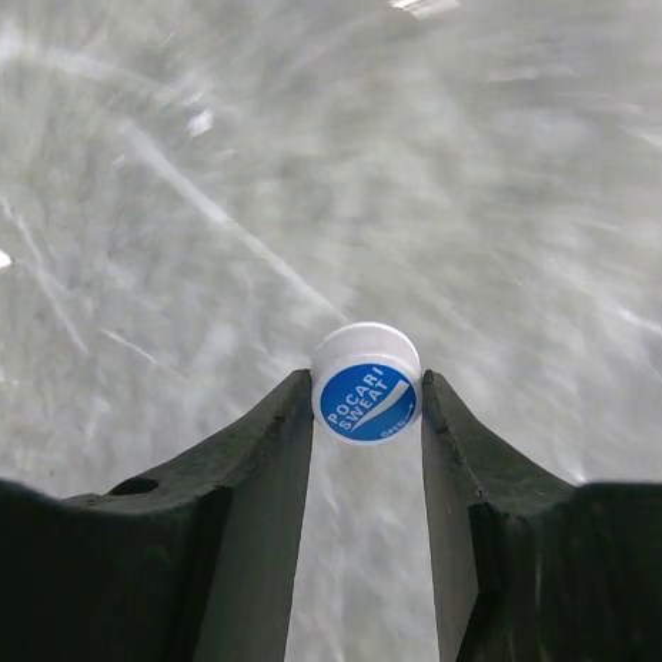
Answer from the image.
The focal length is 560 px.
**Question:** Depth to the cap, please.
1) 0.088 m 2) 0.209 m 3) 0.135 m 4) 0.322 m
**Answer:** 3

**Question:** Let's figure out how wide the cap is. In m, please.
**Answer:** 0.026 m

